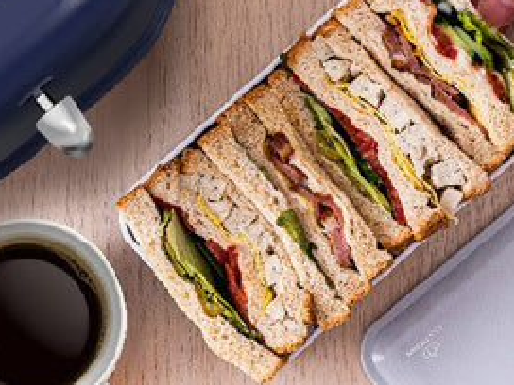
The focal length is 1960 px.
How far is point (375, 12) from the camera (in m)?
0.887
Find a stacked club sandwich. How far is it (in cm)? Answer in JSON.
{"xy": [335, 163], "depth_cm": 89.2}
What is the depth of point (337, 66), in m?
0.889
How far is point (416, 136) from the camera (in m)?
0.881
